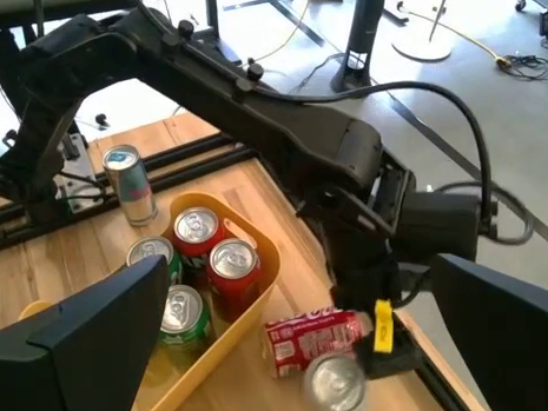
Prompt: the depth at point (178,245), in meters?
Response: 0.474 m

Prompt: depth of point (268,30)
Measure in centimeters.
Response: 278.6 cm

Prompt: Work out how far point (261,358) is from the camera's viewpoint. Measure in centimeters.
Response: 49.9 cm

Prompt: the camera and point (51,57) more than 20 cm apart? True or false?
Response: true

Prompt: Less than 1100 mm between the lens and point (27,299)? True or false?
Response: true

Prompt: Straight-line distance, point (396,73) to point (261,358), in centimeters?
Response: 238.6 cm

